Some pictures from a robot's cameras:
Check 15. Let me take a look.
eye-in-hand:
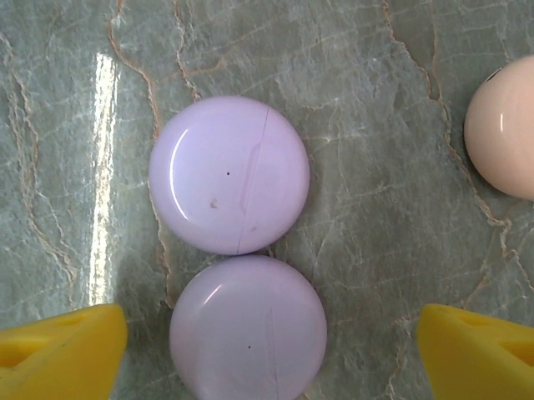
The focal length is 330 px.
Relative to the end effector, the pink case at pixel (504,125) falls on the right.
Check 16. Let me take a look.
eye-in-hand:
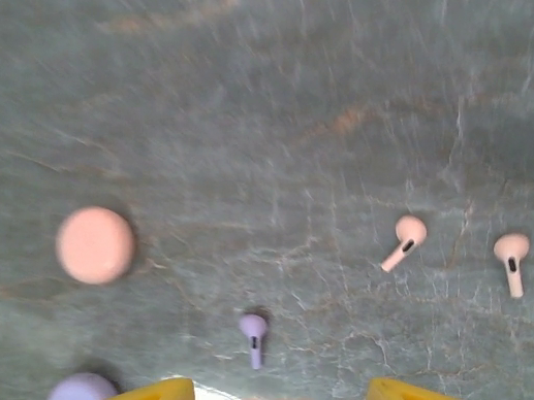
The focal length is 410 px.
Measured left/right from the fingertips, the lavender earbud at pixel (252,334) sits 0.016 m to the left.
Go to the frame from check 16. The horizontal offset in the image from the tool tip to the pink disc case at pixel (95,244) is 0.115 m to the left.
